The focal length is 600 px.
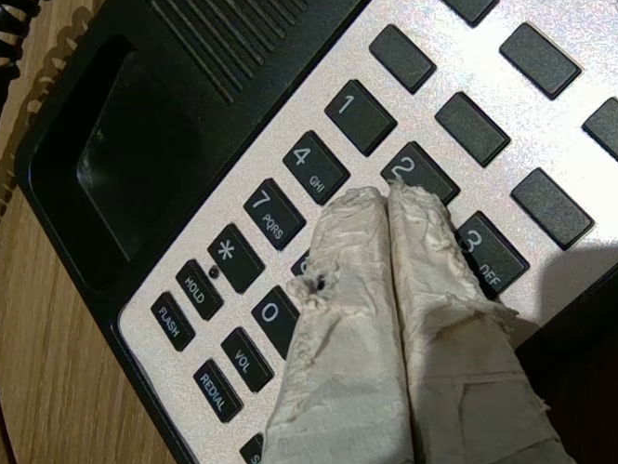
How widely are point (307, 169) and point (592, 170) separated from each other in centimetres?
6.4

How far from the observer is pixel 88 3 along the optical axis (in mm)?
237

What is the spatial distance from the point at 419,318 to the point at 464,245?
0.038 m

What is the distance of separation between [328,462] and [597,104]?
0.083 meters

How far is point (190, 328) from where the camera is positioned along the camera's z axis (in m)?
0.165

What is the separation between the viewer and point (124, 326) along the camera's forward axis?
0.180m

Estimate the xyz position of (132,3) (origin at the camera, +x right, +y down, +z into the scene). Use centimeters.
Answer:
(-5.2, -6.8, 18.1)

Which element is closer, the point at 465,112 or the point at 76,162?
the point at 465,112

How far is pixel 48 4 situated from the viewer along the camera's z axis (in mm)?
248

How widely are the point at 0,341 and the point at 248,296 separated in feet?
0.489

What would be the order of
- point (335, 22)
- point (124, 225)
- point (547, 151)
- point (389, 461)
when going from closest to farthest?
point (389, 461) → point (547, 151) → point (335, 22) → point (124, 225)

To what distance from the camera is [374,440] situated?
73 mm

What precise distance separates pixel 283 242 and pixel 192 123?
0.149ft

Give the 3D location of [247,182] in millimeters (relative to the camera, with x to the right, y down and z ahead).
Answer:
(-16, -13, 155)

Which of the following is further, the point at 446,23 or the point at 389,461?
the point at 446,23

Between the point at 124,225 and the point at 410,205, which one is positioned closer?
the point at 410,205

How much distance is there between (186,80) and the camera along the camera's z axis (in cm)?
16.9

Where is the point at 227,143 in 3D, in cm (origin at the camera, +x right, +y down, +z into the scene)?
(-2.1, -2.3, 15.9)

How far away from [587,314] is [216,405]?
0.315ft

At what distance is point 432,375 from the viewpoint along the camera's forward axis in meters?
0.082

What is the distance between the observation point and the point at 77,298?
8.94 inches

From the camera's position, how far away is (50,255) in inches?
9.30

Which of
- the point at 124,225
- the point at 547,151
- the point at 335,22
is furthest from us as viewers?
the point at 124,225
